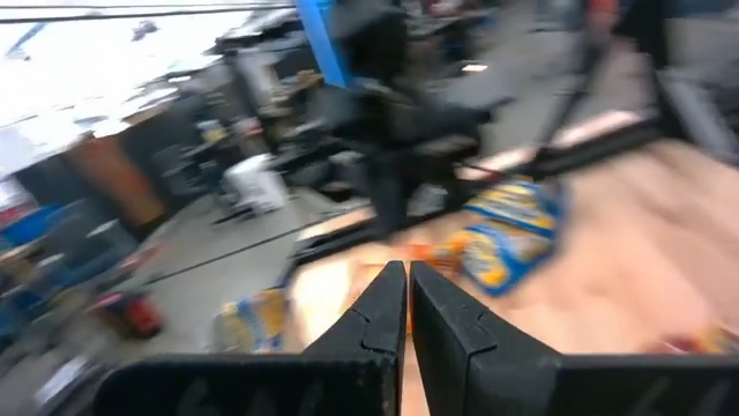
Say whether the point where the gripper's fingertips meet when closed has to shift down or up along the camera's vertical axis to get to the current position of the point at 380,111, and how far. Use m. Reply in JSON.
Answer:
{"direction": "up", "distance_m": 0.107}

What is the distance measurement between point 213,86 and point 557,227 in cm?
481.4

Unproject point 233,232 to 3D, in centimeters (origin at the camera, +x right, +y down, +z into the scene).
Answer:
(-155.7, 23.7, 418.1)

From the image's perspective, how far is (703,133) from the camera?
53.2 cm

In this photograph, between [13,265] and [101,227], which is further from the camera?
[101,227]

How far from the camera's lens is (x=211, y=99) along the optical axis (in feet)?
14.855

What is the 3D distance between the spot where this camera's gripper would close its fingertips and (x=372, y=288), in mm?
26

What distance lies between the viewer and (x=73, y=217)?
3.471 m

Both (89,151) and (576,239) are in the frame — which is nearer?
(576,239)

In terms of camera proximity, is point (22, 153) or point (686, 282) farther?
point (22, 153)

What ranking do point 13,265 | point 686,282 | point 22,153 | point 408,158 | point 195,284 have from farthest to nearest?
point 22,153
point 195,284
point 13,265
point 686,282
point 408,158

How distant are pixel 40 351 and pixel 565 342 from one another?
13.027 feet

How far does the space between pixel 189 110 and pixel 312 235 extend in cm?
433.1

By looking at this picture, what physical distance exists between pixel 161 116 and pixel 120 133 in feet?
1.593

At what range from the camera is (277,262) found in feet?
9.881

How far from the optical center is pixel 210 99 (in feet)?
14.848

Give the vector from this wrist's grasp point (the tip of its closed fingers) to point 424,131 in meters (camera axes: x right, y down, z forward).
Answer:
(0.034, -0.088, 0.214)

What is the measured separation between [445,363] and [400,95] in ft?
1.048

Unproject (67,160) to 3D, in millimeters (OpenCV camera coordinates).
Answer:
(-3416, -577, 4139)

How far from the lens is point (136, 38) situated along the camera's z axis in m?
4.266

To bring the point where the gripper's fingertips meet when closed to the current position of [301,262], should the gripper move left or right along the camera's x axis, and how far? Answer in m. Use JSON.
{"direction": "left", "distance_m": 0.164}

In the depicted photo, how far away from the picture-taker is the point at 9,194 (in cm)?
381.3

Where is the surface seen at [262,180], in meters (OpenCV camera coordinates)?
(-1.194, -0.333, 4.054)

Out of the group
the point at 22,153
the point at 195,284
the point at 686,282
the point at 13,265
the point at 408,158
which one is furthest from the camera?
the point at 22,153

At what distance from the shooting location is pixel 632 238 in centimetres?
45.6

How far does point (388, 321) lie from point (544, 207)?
51.3 cm

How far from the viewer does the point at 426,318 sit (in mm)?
81
